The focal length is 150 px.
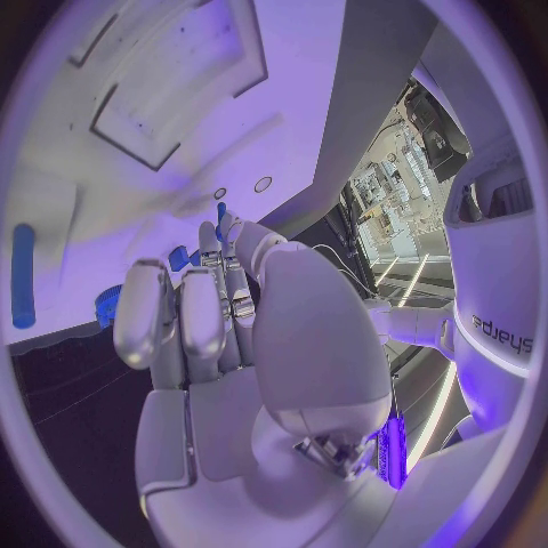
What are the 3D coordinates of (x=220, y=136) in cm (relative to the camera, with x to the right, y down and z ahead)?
(-3.1, -7.2, 8.4)

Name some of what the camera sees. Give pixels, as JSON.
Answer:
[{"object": "small blue peg", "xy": [219, 212]}]

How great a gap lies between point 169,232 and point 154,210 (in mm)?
36

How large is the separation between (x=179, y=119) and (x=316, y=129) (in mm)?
137

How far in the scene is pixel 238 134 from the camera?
3.54 inches

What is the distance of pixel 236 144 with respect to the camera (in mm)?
97

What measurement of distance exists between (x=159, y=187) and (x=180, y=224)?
2.04 inches

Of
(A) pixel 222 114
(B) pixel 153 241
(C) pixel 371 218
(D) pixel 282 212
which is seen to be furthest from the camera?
(C) pixel 371 218

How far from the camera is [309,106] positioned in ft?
0.322

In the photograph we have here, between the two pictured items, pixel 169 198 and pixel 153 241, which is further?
pixel 153 241

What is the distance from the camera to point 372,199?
2.815 metres

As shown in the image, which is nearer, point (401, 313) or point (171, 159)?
point (171, 159)

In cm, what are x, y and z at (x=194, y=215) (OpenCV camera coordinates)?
(-7.3, -4.6, 13.9)

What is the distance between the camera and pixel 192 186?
4.23 inches

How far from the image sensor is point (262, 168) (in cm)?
14.0

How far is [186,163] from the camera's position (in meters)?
0.086

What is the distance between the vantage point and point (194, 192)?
114mm

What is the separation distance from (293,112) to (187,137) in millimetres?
83
